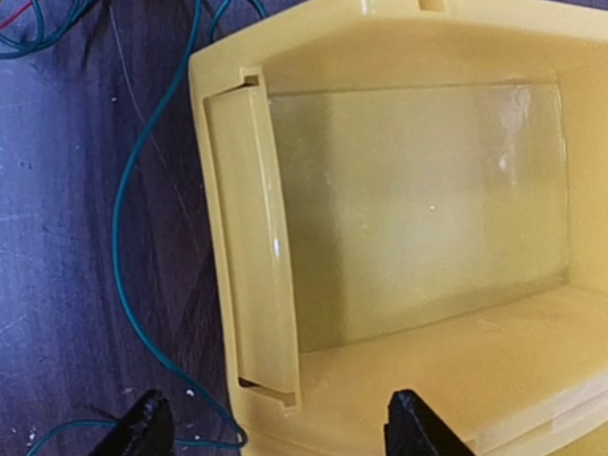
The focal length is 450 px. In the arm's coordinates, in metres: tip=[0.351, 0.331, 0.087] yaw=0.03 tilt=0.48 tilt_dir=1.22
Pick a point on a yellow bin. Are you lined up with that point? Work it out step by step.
Yellow bin: at (446, 167)
Spot straight below the gripper: (257, 364)
Gap right in the picture ~ 0.084 m
Gap up in the picture ~ 0.059 m
Picture right, in the arm's axes = (cos(yaw), sin(yaw)) = (cos(0.03), sin(0.03)) = (1.000, 0.030)
Picture up, in the arm's axes = (-sin(yaw), cos(yaw)) = (-0.030, 1.000)
Move = gap right * picture right + gap up * picture up = 0.084 * (1.000, 0.030) + 0.059 * (-0.030, 1.000) = (0.082, 0.062) m
Target = tip + move = (0.351, 0.331) + (0.082, 0.062) = (0.433, 0.393) m
Length of the move = sqrt(0.082**2 + 0.062**2) = 0.103 m
Lined up (within 0.02 m)? 0.103 >= 0.02, so no
